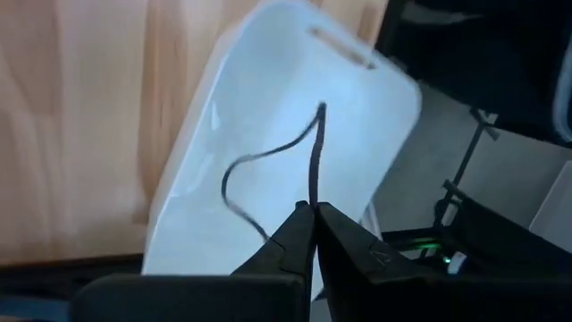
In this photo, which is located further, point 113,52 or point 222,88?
point 222,88

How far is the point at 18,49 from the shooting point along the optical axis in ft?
0.553

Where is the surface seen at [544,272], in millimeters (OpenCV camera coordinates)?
(249, 105, 278)

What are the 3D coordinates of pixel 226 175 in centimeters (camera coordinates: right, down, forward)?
(-5.5, 1.0, 25.6)

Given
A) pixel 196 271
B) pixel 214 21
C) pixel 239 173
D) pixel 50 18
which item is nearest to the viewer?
pixel 50 18

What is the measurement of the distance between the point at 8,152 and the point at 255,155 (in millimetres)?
169

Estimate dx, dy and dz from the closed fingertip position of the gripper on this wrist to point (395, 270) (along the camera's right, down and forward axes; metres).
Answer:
(0.012, 0.003, -0.051)

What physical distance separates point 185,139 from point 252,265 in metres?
0.151

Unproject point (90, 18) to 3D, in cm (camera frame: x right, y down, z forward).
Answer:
(-12.2, -9.0, 17.7)

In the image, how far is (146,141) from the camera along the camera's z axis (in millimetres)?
220

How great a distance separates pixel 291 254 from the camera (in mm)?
66

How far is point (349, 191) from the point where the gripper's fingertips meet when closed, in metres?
0.123

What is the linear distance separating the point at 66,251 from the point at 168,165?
0.107 metres

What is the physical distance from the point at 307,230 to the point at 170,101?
177 mm

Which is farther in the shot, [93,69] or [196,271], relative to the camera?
[196,271]

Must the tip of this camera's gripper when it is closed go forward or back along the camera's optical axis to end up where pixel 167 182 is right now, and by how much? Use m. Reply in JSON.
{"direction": "forward", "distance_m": 0.092}

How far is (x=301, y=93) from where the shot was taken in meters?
0.258

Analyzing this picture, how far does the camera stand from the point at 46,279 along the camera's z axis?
21.7 centimetres

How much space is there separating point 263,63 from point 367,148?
10.7cm

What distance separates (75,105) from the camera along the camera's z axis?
0.626ft

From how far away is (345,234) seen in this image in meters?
0.077

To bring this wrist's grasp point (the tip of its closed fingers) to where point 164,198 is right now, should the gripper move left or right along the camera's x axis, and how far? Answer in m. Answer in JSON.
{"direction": "left", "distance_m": 0.094}

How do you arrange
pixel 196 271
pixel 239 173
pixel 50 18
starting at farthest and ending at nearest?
pixel 239 173 > pixel 196 271 > pixel 50 18

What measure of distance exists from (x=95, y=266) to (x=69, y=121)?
4.78 inches

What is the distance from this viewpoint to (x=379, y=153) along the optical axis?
0.218 meters

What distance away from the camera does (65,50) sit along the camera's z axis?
178 mm
